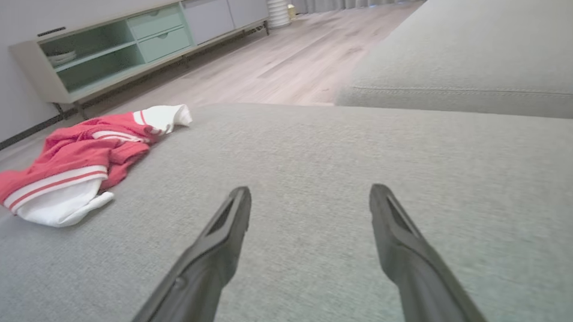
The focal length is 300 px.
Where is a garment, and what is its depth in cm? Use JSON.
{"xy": [78, 171], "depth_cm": 30.2}
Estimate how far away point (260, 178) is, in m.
0.265
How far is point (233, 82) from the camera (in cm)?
187.4
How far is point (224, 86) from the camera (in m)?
1.843
